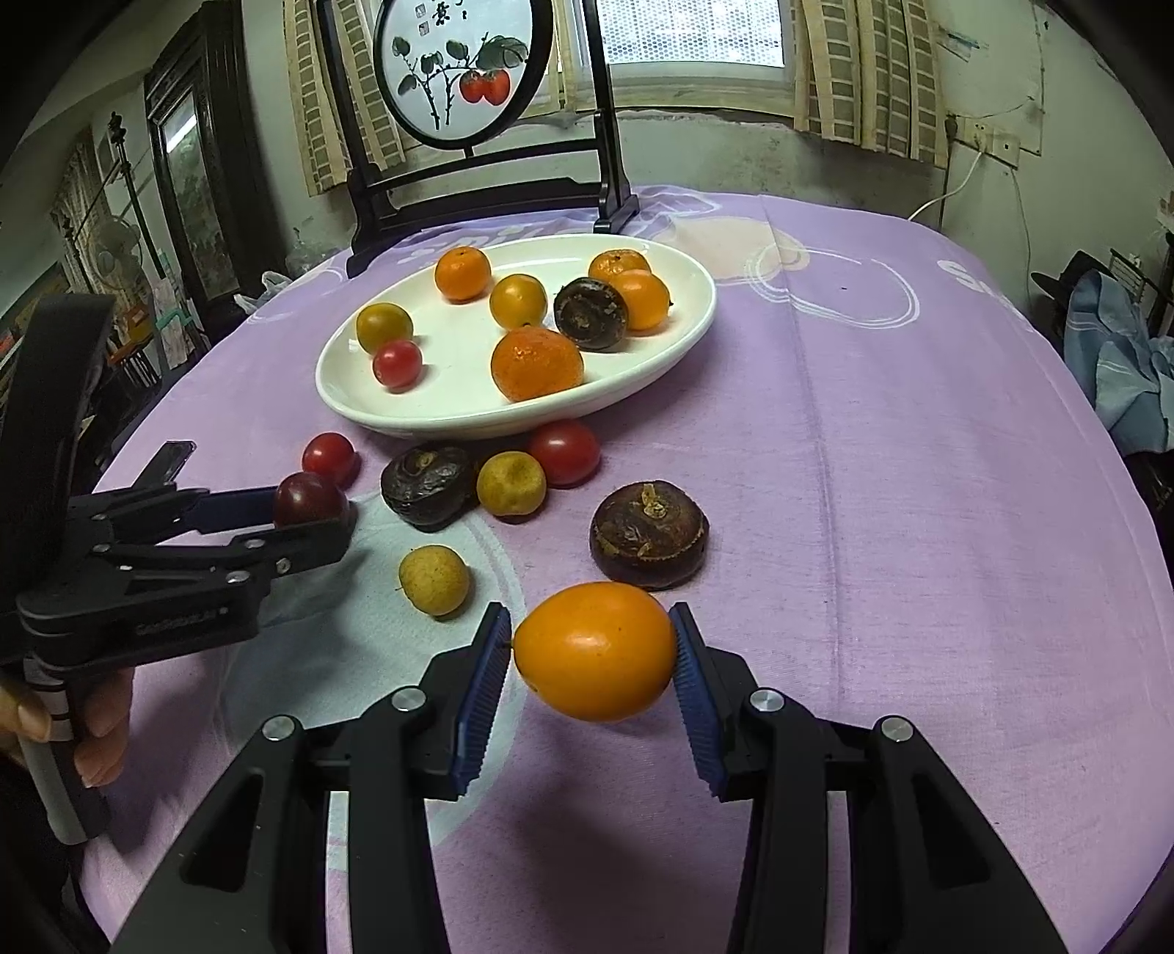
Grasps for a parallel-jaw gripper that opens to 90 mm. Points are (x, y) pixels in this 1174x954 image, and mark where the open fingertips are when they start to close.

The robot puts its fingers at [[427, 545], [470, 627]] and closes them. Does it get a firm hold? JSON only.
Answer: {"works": true}

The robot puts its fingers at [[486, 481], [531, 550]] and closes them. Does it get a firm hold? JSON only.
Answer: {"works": false, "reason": "misses"}

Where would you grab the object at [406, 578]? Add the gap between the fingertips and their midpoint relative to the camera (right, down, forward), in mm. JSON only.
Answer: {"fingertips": [[395, 626], [487, 547]], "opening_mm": 47, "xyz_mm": [-56, 32, 162]}

